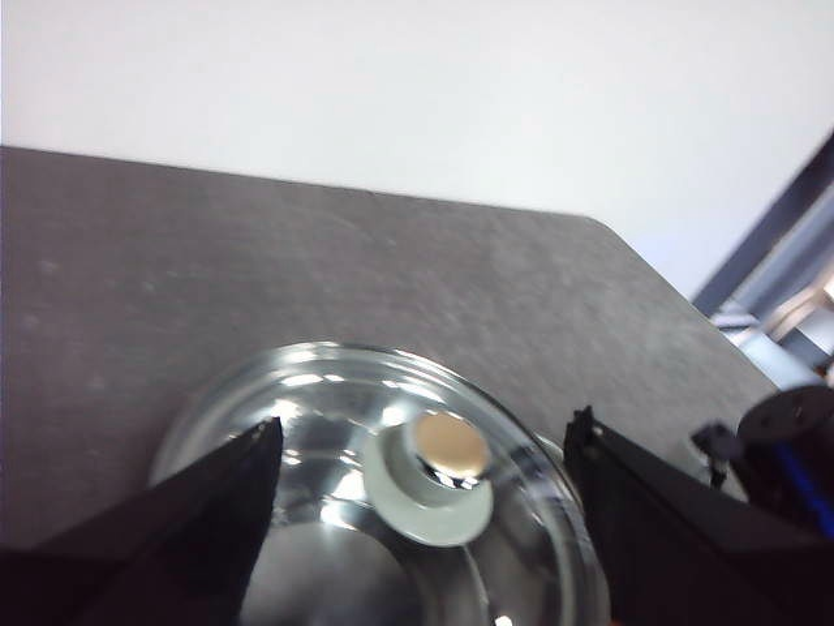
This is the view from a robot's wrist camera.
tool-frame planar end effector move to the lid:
left 0.2 centimeters / down 10.8 centimeters
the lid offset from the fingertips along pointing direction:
11.6 centimeters
